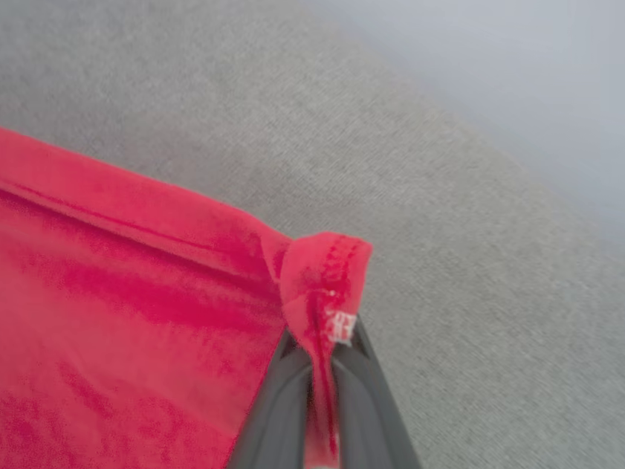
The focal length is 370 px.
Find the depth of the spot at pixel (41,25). 249 millimeters
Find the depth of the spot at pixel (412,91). 252 millimeters
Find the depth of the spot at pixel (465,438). 193 millimeters
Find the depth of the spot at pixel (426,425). 193 millimeters
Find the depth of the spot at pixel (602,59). 271 millimeters
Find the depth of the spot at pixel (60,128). 225 millimeters
